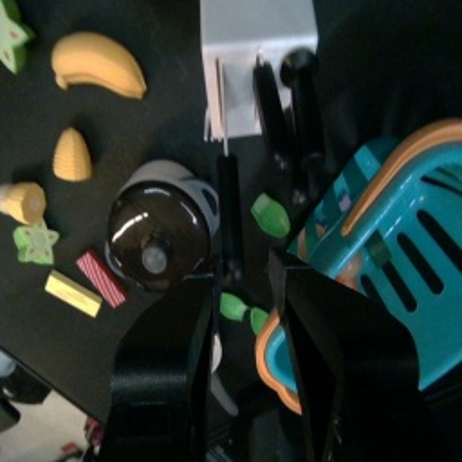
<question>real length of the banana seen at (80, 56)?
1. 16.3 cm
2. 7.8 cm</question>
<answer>2.</answer>
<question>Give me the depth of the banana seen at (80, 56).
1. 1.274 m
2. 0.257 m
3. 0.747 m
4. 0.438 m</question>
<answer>2.</answer>
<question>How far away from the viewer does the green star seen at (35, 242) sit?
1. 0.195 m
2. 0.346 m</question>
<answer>2.</answer>
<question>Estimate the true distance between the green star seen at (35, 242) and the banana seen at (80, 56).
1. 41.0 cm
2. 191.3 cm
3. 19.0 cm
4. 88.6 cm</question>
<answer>3.</answer>
